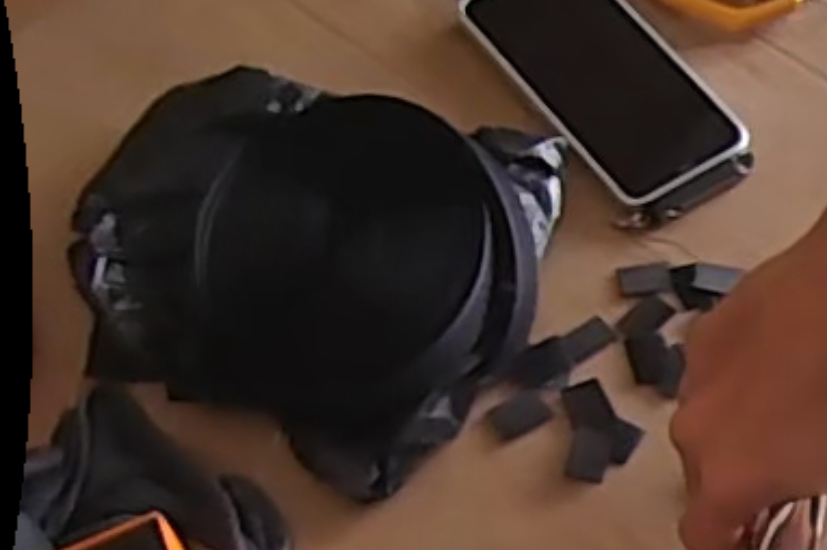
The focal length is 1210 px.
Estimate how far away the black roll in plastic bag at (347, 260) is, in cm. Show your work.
Edges: (72, 211), (530, 337)
Actual size ≈ 21.2 cm
Apparent size = √((530 − 72)² + (337 − 211)²) = 475 px
Depth = focal length × actual size ÷ apparent size = 1210 × 21.2 ÷ 475 = 54.0 cm
